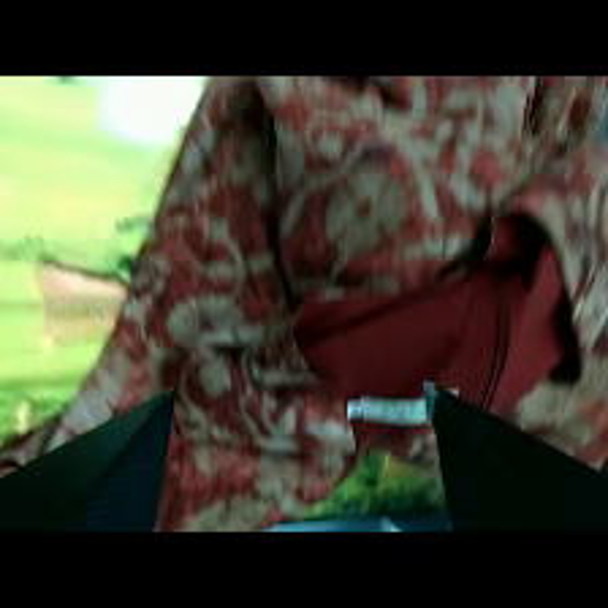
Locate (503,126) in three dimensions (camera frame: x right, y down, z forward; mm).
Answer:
(140, -120, 417)

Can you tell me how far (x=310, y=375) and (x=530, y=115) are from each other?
0.837 feet

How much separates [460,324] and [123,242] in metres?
0.189

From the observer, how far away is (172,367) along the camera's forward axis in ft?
1.179

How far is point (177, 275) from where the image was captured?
36.0cm

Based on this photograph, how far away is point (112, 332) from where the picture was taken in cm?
34.8

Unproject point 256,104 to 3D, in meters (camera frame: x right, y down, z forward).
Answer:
(-0.017, -0.123, 0.382)

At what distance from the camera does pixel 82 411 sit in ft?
1.120

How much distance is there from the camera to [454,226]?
1.173 ft

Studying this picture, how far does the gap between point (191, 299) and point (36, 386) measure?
9.2cm

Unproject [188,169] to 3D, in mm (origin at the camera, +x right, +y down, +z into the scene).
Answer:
(-55, -83, 376)

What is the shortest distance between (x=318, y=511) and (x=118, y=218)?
0.219 m

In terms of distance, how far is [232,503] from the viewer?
14.02 inches

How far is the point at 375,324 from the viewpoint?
0.352 meters

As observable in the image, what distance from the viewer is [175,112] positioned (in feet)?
1.234

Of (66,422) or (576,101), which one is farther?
(576,101)

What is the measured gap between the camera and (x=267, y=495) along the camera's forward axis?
365 millimetres

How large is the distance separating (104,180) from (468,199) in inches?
7.96

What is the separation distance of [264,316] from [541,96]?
26.5 cm
